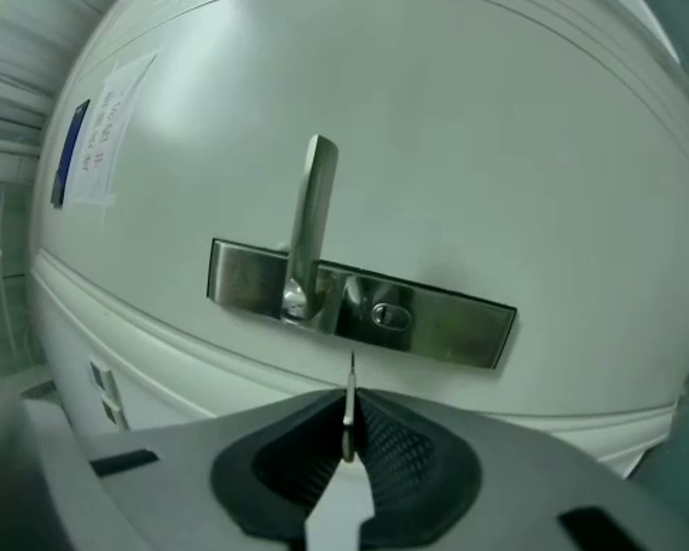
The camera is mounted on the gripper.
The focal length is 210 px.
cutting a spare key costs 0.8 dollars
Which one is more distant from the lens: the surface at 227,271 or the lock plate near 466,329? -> The surface at 227,271.
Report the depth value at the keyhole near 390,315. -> About 19 cm.
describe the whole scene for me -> a wide-angle view shows a pale door turned on its side, with a metal lever and lock plate in the middle. a gripper with dark pads holds a thin key at the bottom, pointing toward the door. a paper with writing is taped up on the left, next to a dark blue sign.
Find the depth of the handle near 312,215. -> About 14 cm.
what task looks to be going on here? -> putting a key in a door lock
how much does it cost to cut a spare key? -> it costs 0.8 dollars.
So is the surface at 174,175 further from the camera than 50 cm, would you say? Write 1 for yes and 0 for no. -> 0
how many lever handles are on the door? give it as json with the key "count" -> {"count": 1}
